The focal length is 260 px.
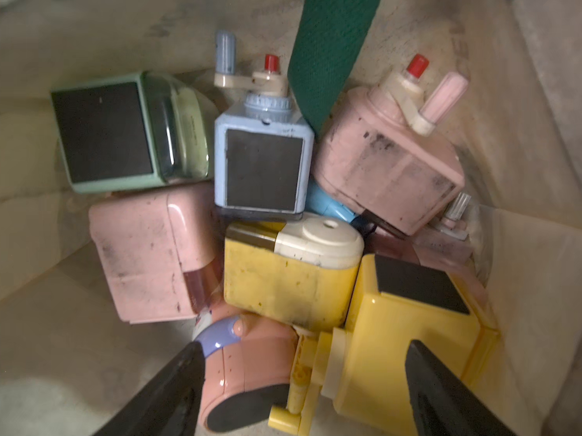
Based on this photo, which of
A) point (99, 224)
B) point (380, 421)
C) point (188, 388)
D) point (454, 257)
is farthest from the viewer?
point (454, 257)

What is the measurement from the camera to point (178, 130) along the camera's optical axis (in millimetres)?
141

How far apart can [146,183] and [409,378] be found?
142mm

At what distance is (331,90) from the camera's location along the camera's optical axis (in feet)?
0.413

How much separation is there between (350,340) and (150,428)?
9.1cm

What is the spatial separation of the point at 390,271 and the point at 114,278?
160mm

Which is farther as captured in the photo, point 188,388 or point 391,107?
point 391,107

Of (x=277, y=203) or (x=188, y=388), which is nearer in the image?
(x=188, y=388)

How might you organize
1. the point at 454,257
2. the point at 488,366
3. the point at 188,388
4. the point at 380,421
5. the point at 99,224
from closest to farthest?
the point at 188,388, the point at 488,366, the point at 380,421, the point at 99,224, the point at 454,257

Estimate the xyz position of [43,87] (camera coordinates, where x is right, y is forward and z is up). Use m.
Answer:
(-0.111, 0.123, 0.055)

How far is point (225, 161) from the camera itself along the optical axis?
0.133m

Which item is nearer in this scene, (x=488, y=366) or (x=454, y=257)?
(x=488, y=366)

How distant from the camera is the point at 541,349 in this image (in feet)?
0.264

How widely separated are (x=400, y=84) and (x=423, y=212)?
73mm

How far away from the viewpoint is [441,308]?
11.0 cm

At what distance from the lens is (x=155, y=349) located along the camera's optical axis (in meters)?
0.193

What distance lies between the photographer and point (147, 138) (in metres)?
0.129

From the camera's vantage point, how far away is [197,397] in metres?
0.092

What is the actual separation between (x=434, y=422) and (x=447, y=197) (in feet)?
0.383

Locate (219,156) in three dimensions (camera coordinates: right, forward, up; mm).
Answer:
(-36, 133, 29)

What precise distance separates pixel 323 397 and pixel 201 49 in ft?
0.681

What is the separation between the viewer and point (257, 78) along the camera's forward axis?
15.1 cm

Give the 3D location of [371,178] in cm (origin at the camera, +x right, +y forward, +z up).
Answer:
(5.0, 15.6, 2.3)
